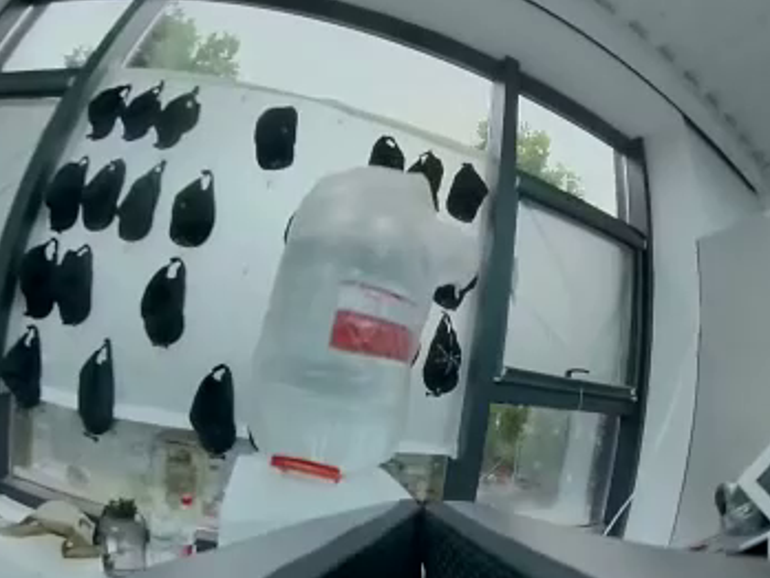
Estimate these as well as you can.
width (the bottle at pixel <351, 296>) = 9.3 inches
